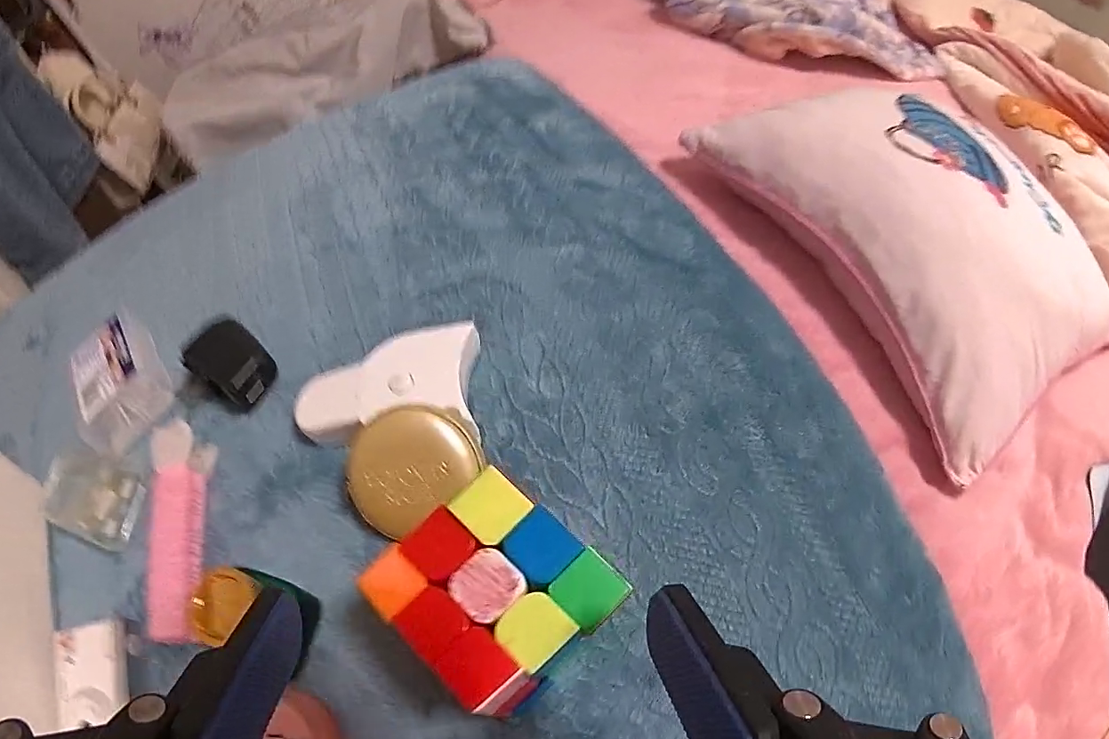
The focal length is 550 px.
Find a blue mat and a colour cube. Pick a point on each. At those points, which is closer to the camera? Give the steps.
Blue mat: pixel (557, 247), depth ~ 27.3 cm
Colour cube: pixel (491, 601), depth ~ 14.7 cm
Depths: 14.7 < 27.3
Closer to the camera: colour cube
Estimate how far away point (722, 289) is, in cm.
24.0
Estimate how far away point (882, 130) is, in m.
0.304
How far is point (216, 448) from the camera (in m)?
0.262
